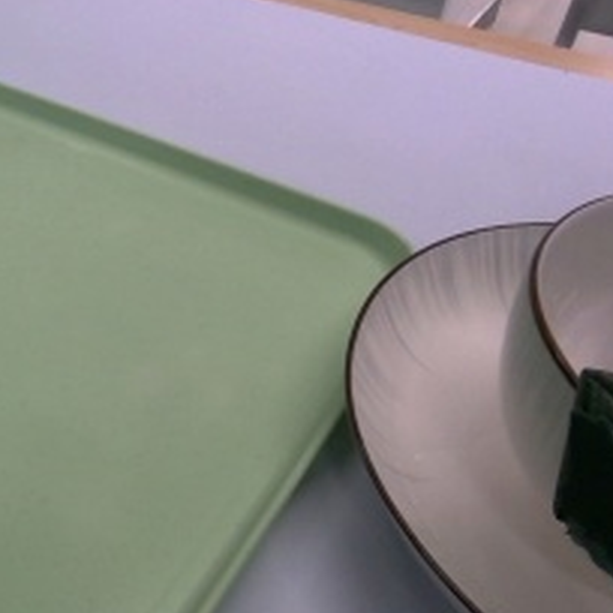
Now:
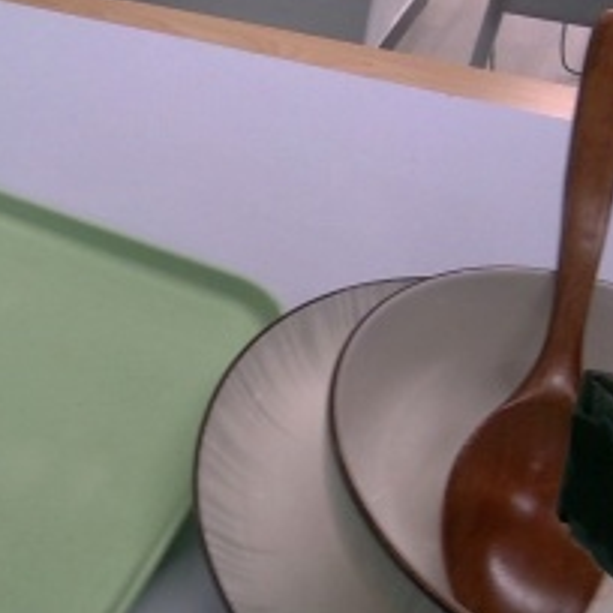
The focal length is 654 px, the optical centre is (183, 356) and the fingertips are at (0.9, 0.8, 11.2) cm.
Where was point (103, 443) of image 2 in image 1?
[230, 366]
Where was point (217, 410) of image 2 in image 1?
[364, 332]
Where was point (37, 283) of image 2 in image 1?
[150, 214]
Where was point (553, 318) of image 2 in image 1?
out of view
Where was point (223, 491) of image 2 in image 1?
[373, 414]
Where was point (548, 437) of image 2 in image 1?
out of view
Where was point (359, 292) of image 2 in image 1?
[502, 232]
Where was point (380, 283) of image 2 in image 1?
[520, 226]
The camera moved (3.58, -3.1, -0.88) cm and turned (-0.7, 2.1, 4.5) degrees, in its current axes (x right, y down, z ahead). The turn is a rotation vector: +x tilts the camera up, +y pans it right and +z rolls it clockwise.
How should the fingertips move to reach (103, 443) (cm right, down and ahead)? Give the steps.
Match in image 1: (230, 366)
Lens distortion: small
Corrected for the turn = (230, 366) rotated by (0.7, -2.1, -4.5) degrees = (206, 355)
Disparity in x = 206 - 103 = 103 px
Pixels from centre = 206 - 183 = 23 px
Depth = (focal length × move right - pixels from centre × move ahead) / disparity = (654 × 3.58 - 23 × (-0.88)) / 103 = (2341.32 - (-20.24)) / 103 = 2361.56 / 103 = 22.9 cm
Right of the camera = (x - centre x) × depth / focal length = (103 - 183) × 22.9 / 654 = -2.8 cm
Down from the camera = (y - centre y) × depth / focal length = (443 - 356) × 22.9 / 654 = 3.0 cm
From the fingertips = (right, down, depth) - fingertips = (-2.8, 3.0, 22.9) - (0.9, 0.8, 11.2) = (-3.7, 2.2, 11.7) cm
Between the fingers? no
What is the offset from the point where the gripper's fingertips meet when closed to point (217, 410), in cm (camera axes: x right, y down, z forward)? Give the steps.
Match in image 1: (364, 332)
Lens distortion: small
Corrected for the turn = (364, 332) rotated by (0.7, -2.1, -4.5) degrees = (336, 311)
Disparity in x = 336 - 217 = 119 px
Pixels from centre = 336 - 183 = 153 px
Depth = (focal length × move right - pixels from centre × move ahead) / disparity = (654 × 3.58 - 153 × (-0.88)) / 119 = (2341.32 - (-134.64)) / 119 = 2475.96 / 119 = 20.8 cm
Right of the camera = (x - centre x) × depth / focal length = (217 - 183) × 20.8 / 654 = 1.1 cm
Down from the camera = (y - centre y) × depth / focal length = (410 - 356) × 20.8 / 654 = 1.7 cm
From the fingertips = (right, down, depth) - fingertips = (1.1, 1.7, 20.8) - (0.9, 0.8, 11.2) = (0.2, 0.9, 9.6) cm
Between the fingers? no
